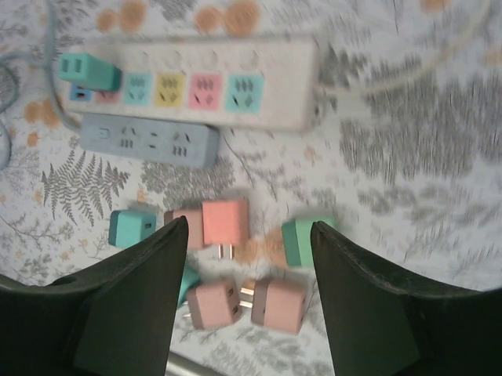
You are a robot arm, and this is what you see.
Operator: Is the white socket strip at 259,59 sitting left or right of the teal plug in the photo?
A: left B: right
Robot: B
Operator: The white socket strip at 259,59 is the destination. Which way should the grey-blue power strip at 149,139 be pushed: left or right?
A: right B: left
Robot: A
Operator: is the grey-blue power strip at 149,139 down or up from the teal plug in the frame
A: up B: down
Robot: B
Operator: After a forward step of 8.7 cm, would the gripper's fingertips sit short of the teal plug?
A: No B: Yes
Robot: B
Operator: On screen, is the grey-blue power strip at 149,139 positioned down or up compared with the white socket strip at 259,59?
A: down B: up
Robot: A
